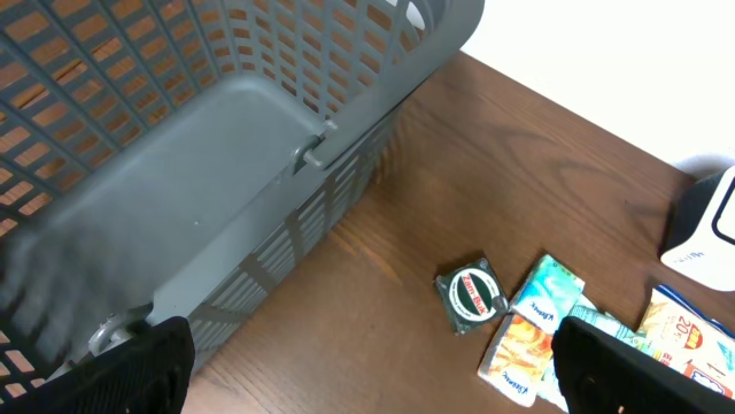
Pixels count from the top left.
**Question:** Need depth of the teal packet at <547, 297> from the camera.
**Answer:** Roughly 15.7 in

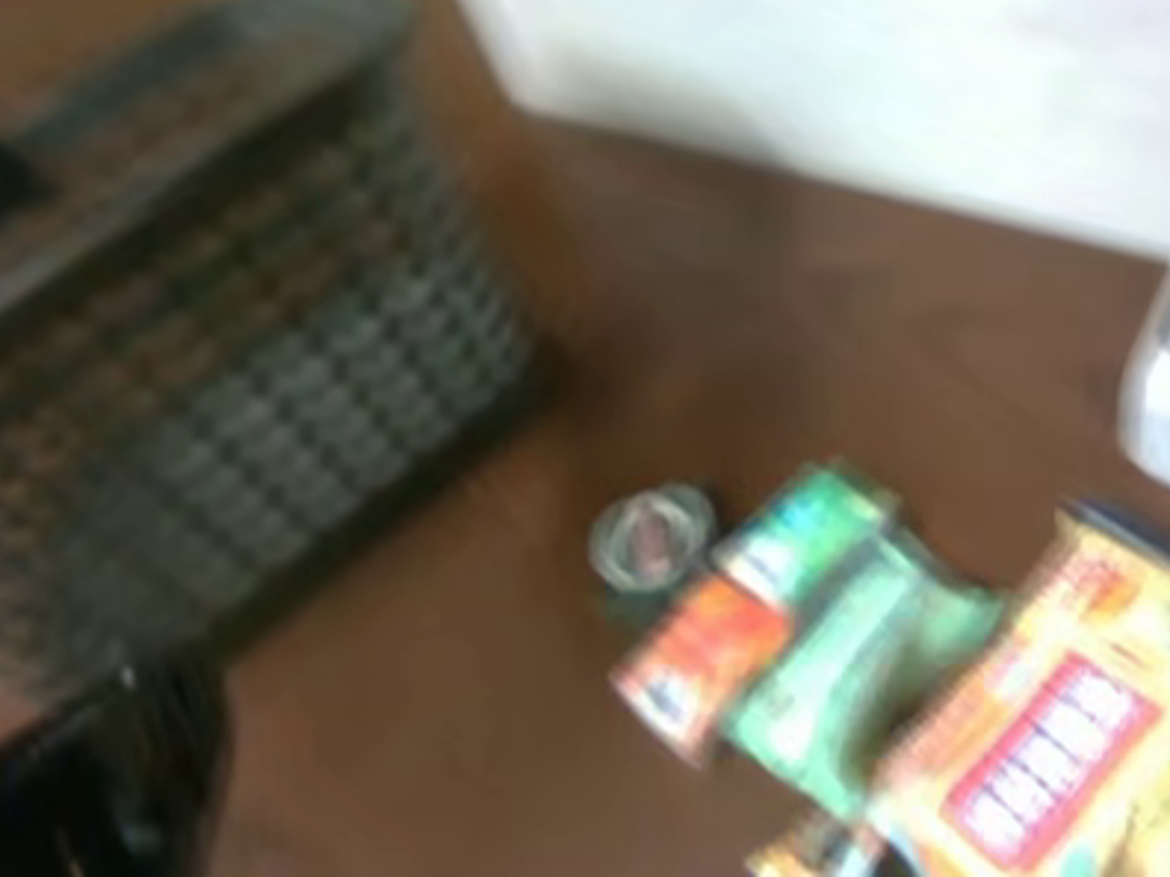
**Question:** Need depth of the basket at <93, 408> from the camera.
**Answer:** Roughly 17.9 in

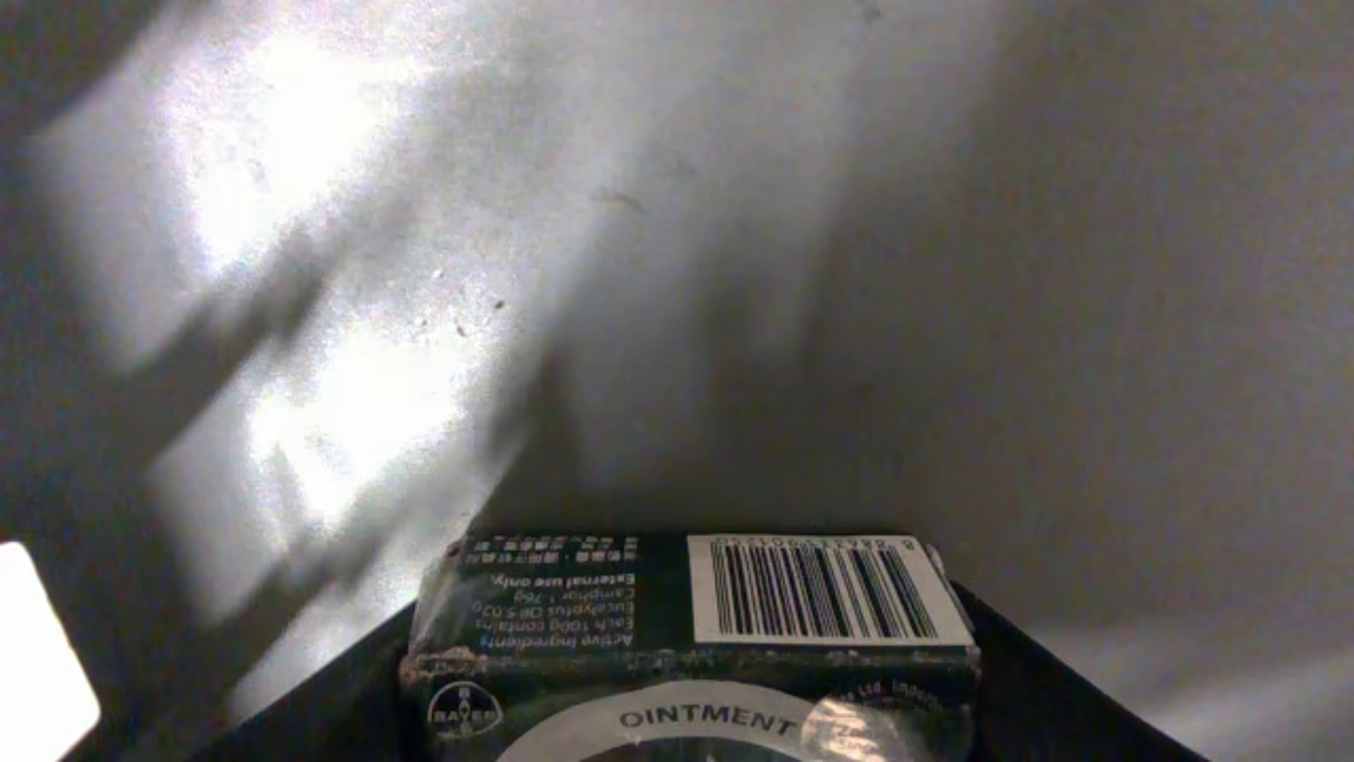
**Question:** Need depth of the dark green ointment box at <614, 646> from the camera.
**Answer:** Roughly 2.6 in

